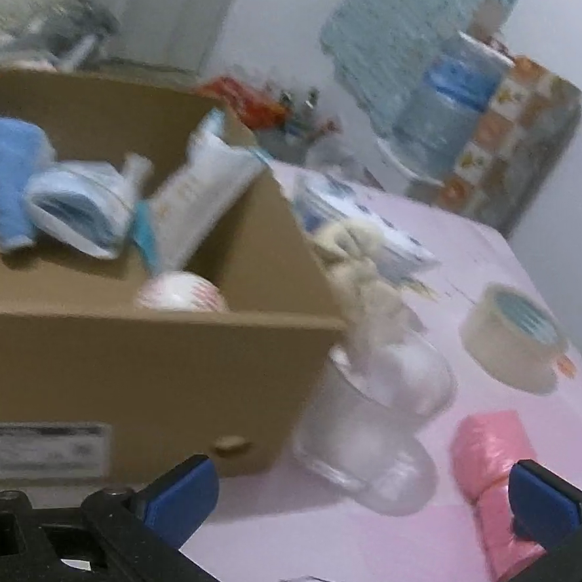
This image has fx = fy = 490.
Which way the cardboard box located at (x=88, y=369) moves to reach the tape roll, left or right in the image: right.
In terms of distance from the viewer, the cardboard box located at (x=88, y=369) is, compared with the tape roll, closer.
